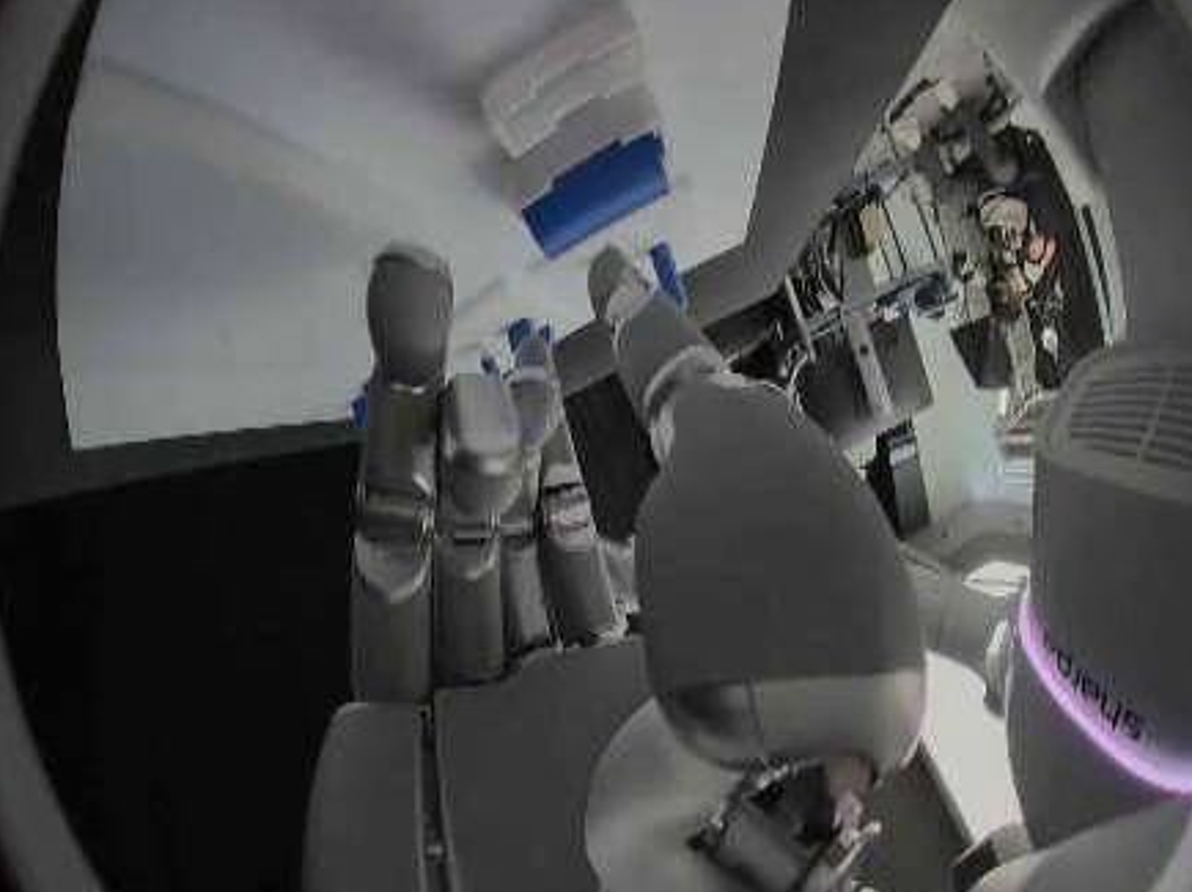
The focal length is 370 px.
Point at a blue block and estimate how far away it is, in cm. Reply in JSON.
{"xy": [597, 212], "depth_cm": 14.3}
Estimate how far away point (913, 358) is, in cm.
111.6
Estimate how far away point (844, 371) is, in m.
1.259
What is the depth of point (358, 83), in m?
0.075
